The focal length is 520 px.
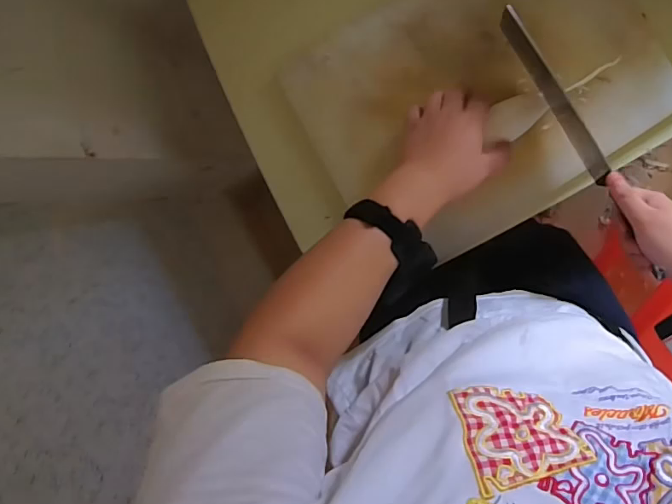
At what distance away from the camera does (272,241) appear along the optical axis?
123.0cm

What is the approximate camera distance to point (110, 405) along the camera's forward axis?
1.986 feet

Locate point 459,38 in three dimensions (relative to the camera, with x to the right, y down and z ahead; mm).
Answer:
(139, -247, 558)

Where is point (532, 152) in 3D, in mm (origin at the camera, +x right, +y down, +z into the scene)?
(218, -109, 548)

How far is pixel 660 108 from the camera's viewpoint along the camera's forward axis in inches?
21.15

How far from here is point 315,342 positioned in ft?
1.304

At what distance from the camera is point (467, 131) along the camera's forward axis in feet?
1.628

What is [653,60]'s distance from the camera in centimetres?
52.3

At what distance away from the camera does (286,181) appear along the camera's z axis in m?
0.633

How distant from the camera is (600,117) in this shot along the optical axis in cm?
55.1

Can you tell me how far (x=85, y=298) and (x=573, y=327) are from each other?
0.615 m

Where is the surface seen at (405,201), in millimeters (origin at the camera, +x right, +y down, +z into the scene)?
(64, -46, 478)

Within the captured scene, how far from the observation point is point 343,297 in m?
0.413
